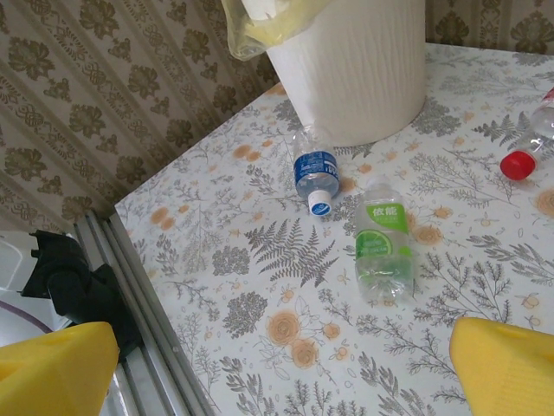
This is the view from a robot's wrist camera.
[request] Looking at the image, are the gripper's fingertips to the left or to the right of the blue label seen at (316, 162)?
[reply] Left.
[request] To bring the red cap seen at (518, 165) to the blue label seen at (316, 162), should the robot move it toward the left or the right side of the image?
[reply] Left.
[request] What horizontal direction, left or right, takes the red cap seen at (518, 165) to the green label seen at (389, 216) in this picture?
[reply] Left.
